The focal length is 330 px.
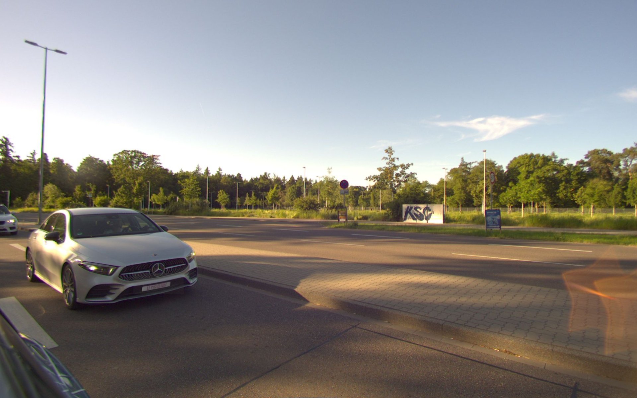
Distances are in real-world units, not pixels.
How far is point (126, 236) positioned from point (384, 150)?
989 inches

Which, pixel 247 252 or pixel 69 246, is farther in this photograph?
pixel 247 252

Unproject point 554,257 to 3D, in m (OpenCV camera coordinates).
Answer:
(6.41, 1.53, 8.79)

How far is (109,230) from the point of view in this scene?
7.23 metres

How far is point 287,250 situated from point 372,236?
5923mm

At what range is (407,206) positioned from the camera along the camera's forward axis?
2614 centimetres

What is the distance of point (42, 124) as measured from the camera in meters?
22.9

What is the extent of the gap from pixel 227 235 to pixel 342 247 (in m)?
7.32

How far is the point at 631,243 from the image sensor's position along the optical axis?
39.9 ft

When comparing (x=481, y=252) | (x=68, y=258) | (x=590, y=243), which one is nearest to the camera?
(x=68, y=258)

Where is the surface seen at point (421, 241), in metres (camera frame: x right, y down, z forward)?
(4.20, 1.65, 12.84)

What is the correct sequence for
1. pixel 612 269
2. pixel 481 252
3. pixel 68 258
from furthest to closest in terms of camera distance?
1. pixel 481 252
2. pixel 612 269
3. pixel 68 258

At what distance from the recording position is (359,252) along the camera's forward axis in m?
9.67

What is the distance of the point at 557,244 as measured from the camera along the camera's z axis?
12236 millimetres

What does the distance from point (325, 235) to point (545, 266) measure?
30.3 ft

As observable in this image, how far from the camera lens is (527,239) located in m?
14.1

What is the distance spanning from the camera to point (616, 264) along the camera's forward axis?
304 inches

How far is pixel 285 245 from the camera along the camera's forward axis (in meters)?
11.7

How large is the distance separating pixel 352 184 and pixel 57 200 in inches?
3254

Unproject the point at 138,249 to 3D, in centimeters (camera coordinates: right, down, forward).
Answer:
(-288, 82, 545)

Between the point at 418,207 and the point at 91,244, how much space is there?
922 inches

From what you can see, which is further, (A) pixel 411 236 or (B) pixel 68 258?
(A) pixel 411 236

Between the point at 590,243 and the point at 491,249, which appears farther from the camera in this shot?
the point at 590,243
